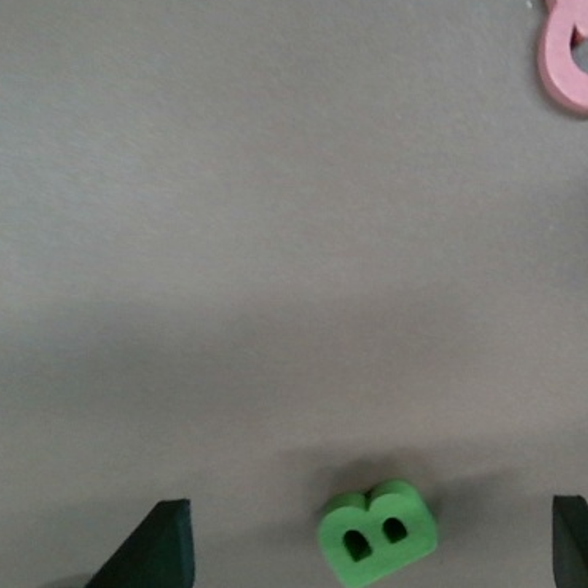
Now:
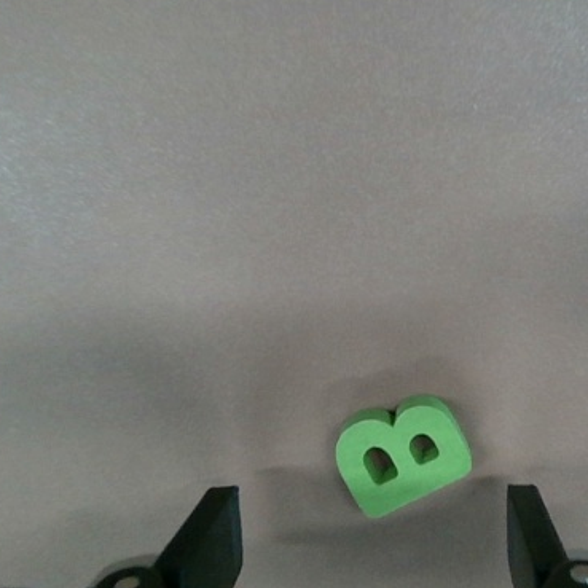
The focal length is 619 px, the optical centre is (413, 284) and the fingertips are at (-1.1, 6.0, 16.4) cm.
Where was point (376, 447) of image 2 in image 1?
[353, 529]
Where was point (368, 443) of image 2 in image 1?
[346, 527]
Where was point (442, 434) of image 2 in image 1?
[410, 517]
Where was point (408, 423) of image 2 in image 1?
[381, 508]
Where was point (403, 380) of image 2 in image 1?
[377, 468]
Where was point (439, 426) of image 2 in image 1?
[407, 510]
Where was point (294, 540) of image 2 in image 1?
out of view
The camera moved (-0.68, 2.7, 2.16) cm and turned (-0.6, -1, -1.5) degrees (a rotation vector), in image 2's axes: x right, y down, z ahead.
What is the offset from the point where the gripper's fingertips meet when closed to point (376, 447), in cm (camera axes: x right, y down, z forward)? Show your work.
Same point in image 1: (353, 529)
Lens distortion: small
Without the rotation = (353, 529) rotated by (0.6, 1, 1.5) degrees = (358, 520)
Shift in y = 520 - 447 = 73 px
Pixels from centre = 520 - 284 = 236 px
Depth = (focal length * move down - pixels from centre * move ahead) / shift = (619 * 2.7 - 236 * 2.16) / 73 = (1671.3 - 509.76) / 73 = 1161.54 / 73 = 15.9 cm
Right of the camera = (x - centre x) * depth / focal length = (376 - 413) * 15.9 / 619 = -1.0 cm
Down from the camera = (y - centre y) * depth / focal length = (447 - 284) * 15.9 / 619 = 4.2 cm
From the fingertips = (right, down, depth) - fingertips = (-1.0, 4.2, 15.9) - (-1.1, 6.0, 16.4) = (0.1, -1.8, -0.5) cm
Between the fingers? no
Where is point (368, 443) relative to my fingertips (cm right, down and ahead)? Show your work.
Same point in image 1: (346, 527)
Lens distortion: small
Without the rotation = (346, 527) rotated by (0.6, 1, 1.5) degrees = (351, 517)
Shift in y = 517 - 443 = 74 px
Pixels from centre = 517 - 284 = 233 px
Depth = (focal length * move down - pixels from centre * move ahead) / shift = (619 * 2.7 - 233 * 2.16) / 74 = (1671.3 - 503.28) / 74 = 1168.02 / 74 = 15.8 cm
Right of the camera = (x - centre x) * depth / focal length = (368 - 413) * 15.8 / 619 = -1.1 cm
Down from the camera = (y - centre y) * depth / focal length = (443 - 284) * 15.8 / 619 = 4.1 cm
From the fingertips = (right, down, depth) - fingertips = (-1.1, 4.1, 15.8) - (-1.1, 6.0, 16.4) = (0.0, -1.9, -0.6) cm
Between the fingers? no
